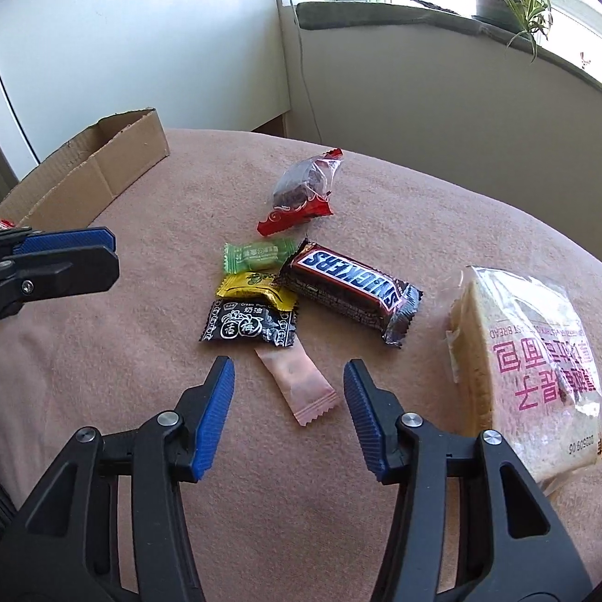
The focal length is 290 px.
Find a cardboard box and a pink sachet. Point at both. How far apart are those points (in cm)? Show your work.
Cardboard box: pixel (98, 162), depth: about 21.5 cm
Pink sachet: pixel (297, 386), depth: about 12.9 cm
Difference in the image plane: about 25.8 cm
Depth difference = 21.5 - 12.9 = 8.6 cm
Total distance = sqrt(difference in the image plane^2 + depth difference^2) = sqrt(25.8^2 + 8.6^2) = 27.2 cm
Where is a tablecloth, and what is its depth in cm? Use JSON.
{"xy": [98, 370], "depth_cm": 14.1}
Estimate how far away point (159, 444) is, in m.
0.064
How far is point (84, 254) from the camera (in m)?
0.090
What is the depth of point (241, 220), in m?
0.206
